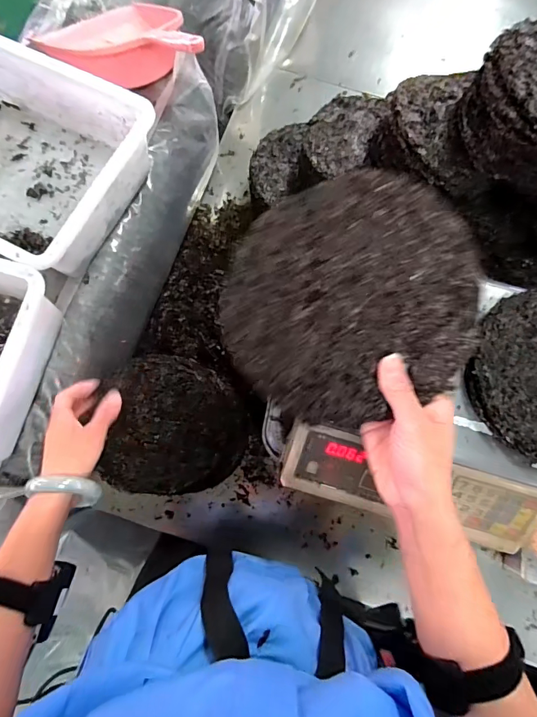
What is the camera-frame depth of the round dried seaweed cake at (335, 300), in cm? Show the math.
Opposite edges: (218, 301), (478, 301)
Physical size across the line of sight: about 21.5 cm
Apparent size = 478 - 218 = 260 px
Focal length: about 410 px
Depth = focal length * physical size / apparent size = 410 * 21.5 / 260 = 33.9 cm
